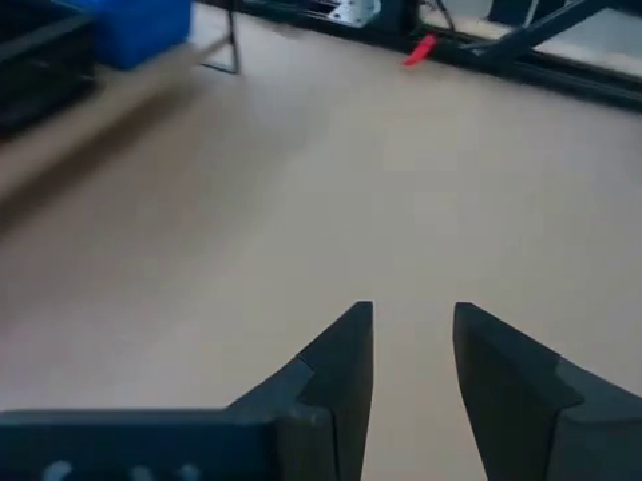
### By how much, and which way, is the blue basket at <145, 26> off to the side of the gripper? Roughly is fine. Don't use digits.
Left twenty-one centimetres.

### right of the claw: the black basket at <19, 44>?
No.

### In the camera's picture, would you move the gripper up or down to point at the black basket at <19, 44>?
Up.

### image from the wrist: is it up or down to get on the blue basket at <145, 26>
Up.

### Please tell me the depth of the blue basket at <145, 26> as seen from the camera. Roughly is fine. Don't use digits.
Thirty-seven centimetres.

